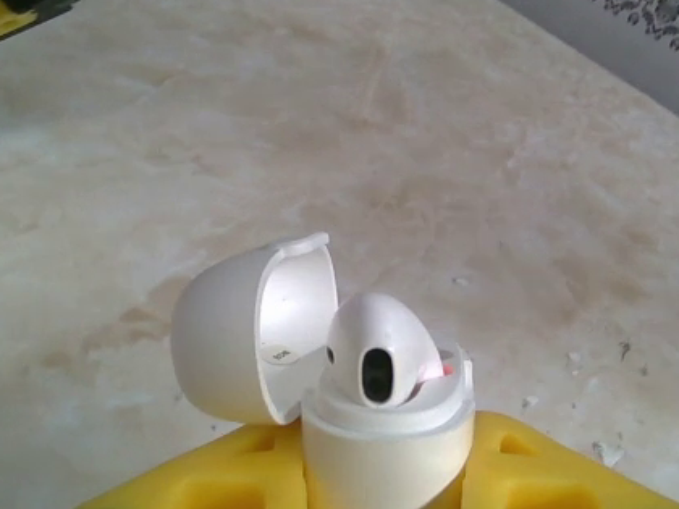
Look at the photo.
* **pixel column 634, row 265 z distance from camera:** 16.5 inches.
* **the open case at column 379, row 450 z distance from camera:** 2.7 inches.
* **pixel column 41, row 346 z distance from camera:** 10.3 inches.
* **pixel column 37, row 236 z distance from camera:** 11.9 inches.
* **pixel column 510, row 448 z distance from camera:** 3.2 inches.
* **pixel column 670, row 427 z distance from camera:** 12.7 inches.
